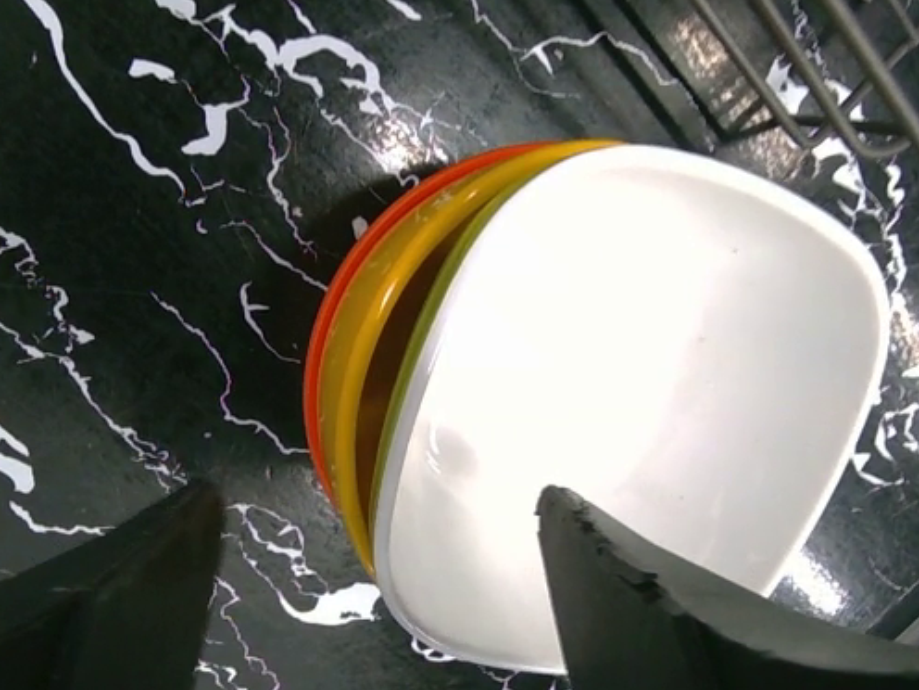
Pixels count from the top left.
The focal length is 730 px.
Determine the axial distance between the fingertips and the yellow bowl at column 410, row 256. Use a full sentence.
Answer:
The yellow bowl at column 410, row 256 lies ahead of the gripper tips, along the gripper axis, by 2.0 centimeters.
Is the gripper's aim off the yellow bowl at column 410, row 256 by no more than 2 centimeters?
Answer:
nope
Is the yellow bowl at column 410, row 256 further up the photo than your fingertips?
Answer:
Yep.
